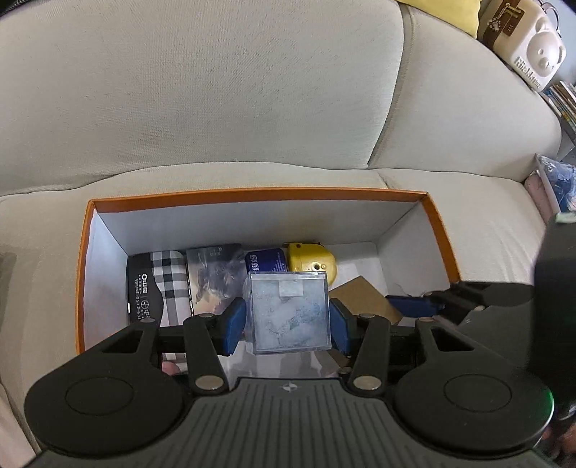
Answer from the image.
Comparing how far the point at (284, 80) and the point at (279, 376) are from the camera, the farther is the point at (284, 80).
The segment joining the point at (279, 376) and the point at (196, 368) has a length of 18.5 centimeters.
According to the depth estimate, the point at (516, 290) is 14.4 centimeters from the camera.
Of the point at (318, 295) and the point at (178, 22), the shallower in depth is the point at (318, 295).
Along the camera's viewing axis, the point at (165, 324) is 20.9 centimeters out.
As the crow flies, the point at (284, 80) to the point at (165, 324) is 28.5 centimeters.
